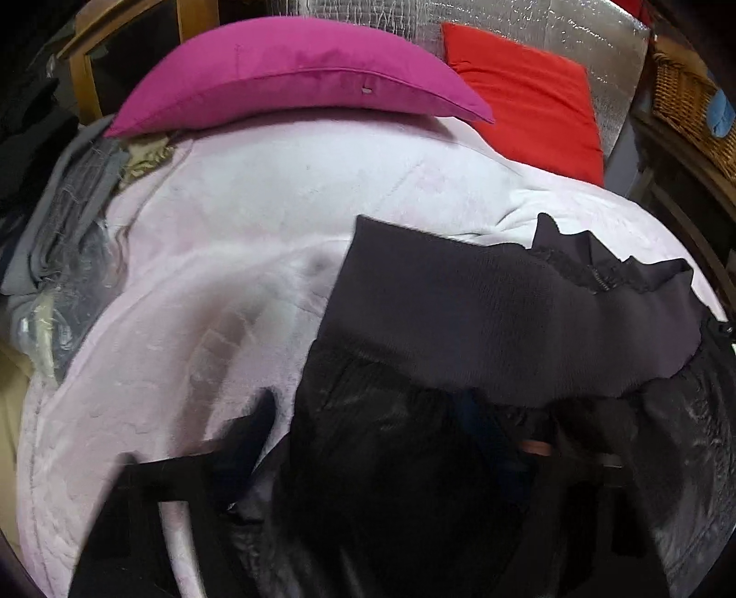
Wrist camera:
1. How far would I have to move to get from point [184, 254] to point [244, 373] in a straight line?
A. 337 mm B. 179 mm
B
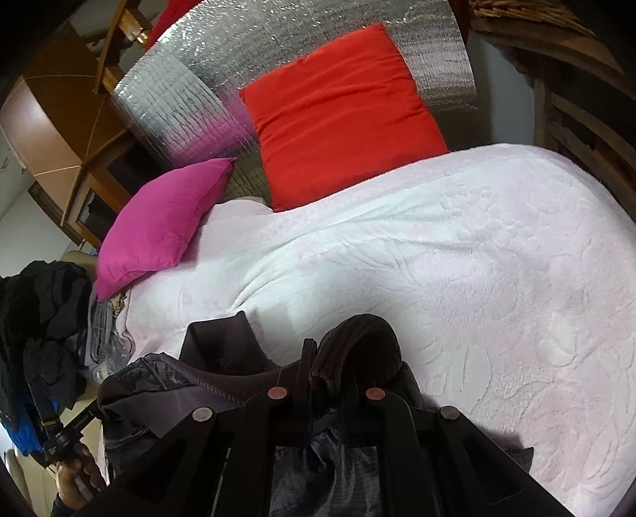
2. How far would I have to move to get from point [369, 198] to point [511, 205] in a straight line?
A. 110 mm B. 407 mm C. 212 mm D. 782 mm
C
